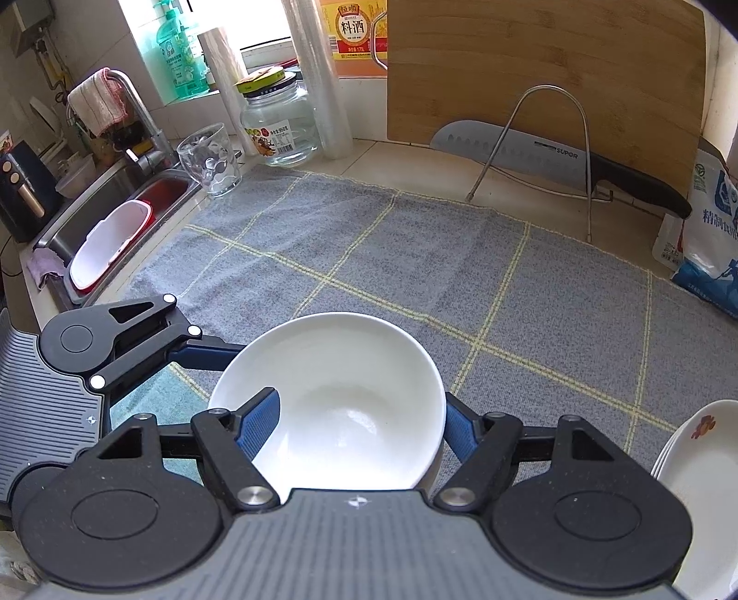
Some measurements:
Depth to the spot at column 581, row 311, please. In cm, please.
Answer:
25.6 centimetres
More than 17 centimetres between the camera and the spot at column 74, row 427? Answer yes or no.
Answer:
no
Give the depth of the spot at column 557, row 214 relative to the camera. In cm, please.
Answer:
32.7 centimetres
camera to the spot at column 485, row 37 distance pls
In cm, please.
Answer:
24.2 centimetres
